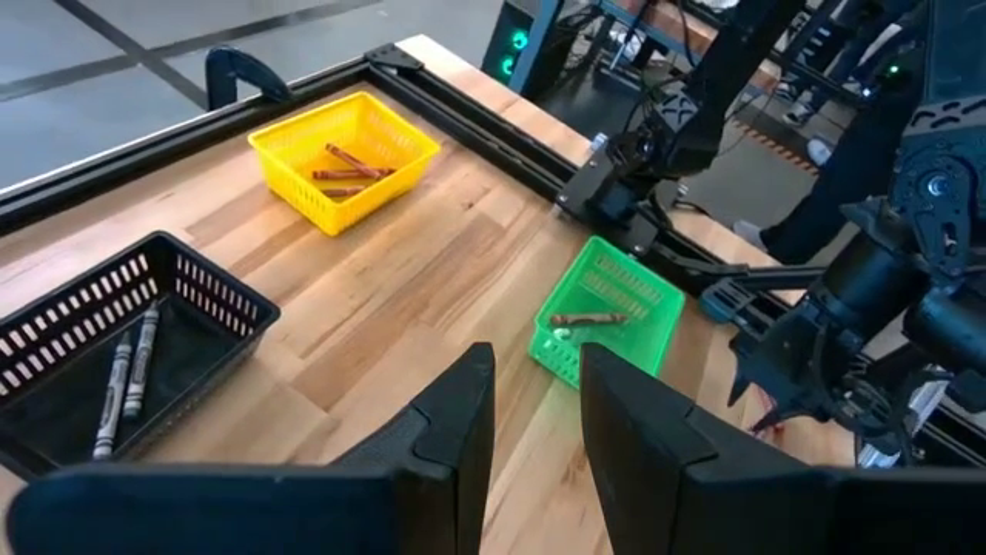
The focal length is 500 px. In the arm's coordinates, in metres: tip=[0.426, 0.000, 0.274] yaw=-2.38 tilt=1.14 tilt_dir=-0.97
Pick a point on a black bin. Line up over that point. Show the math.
Black bin: pixel (59, 336)
Going straight down, the gripper lands: below the image
Error right in the image: about -0.223 m
Error up in the image: about 0.133 m
Image right, in the arm's axes = (cos(yaw), sin(yaw)) = (cos(-2.38), sin(-2.38)) = (-0.724, -0.690)
Image up, in the arm's axes = (-sin(yaw), cos(yaw)) = (0.690, -0.724)
Move = error right * image right + error up * image up = -0.223 * (-0.724, -0.690) + 0.133 * (0.690, -0.724) = (0.253, 0.058) m
Target = tip + move = (0.426, 0.000) + (0.253, 0.058) = (0.679, 0.058) m
Length of the move = sqrt(0.253^2 + 0.058^2) = 0.260 m
Lined up to begin with (within 0.02 m)? 0.260 >= 0.02, so no
